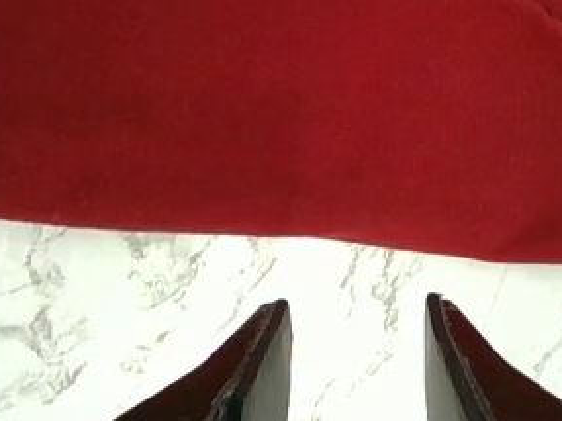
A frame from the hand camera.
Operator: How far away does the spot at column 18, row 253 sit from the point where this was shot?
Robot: Approximately 19.6 cm.
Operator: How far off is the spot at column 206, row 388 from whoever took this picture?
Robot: 9.9 cm.
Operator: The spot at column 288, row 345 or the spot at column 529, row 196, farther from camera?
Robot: It would be the spot at column 529, row 196.
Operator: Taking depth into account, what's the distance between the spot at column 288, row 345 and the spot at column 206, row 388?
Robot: Somewhere around 4.5 cm.
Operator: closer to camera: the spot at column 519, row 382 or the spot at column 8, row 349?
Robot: The spot at column 519, row 382 sits closer.
